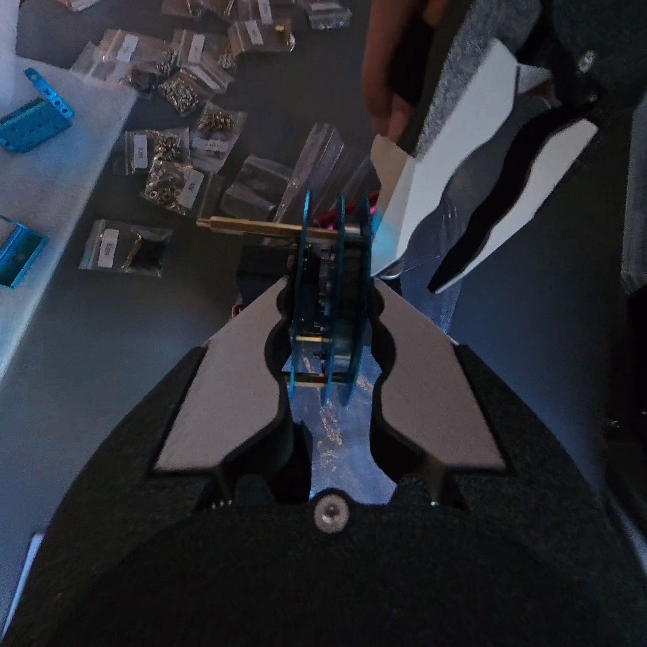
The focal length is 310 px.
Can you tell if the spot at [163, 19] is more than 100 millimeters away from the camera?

yes

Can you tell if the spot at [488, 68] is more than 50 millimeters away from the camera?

yes

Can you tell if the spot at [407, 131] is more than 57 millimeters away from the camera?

yes

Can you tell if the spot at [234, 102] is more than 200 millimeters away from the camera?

yes

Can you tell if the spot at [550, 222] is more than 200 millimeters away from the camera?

yes

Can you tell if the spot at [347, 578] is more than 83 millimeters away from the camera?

no

